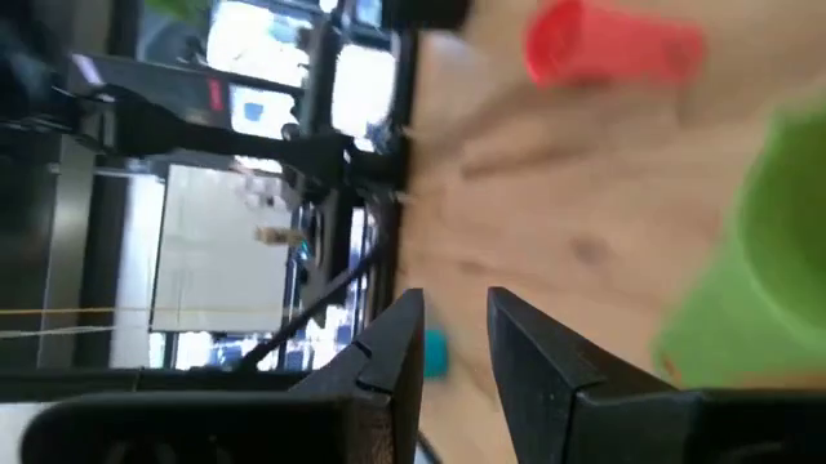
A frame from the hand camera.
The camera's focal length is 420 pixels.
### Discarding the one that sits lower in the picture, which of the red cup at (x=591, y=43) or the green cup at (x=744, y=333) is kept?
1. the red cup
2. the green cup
1.

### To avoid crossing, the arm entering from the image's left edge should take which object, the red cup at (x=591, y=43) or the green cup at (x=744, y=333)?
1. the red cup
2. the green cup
1.

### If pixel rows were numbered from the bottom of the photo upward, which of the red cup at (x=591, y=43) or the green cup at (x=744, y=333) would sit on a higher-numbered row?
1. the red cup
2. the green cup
1.

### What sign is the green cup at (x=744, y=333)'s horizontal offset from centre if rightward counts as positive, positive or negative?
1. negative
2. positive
2.

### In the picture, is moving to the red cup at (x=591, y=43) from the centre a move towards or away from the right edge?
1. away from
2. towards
2.

